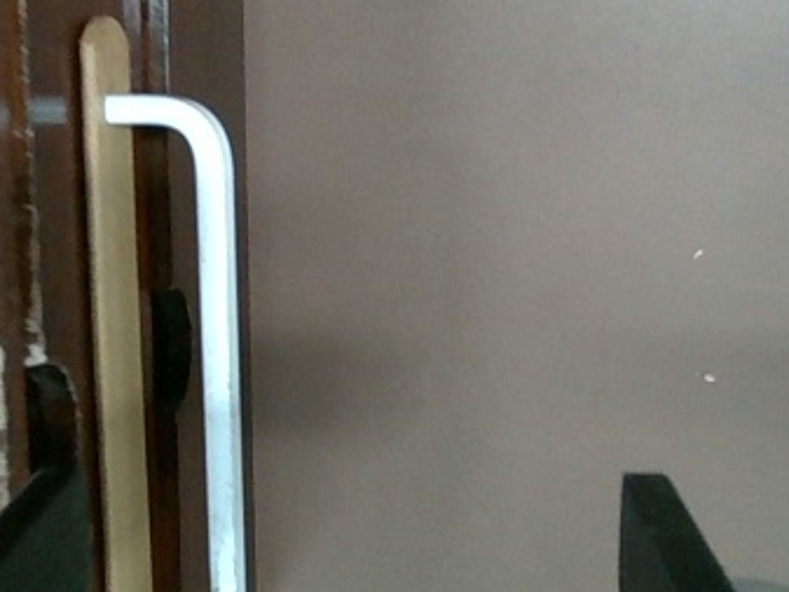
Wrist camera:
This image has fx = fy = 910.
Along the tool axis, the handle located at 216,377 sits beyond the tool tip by 8.2 centimeters.
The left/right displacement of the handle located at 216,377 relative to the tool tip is 4.2 centimeters to the left.
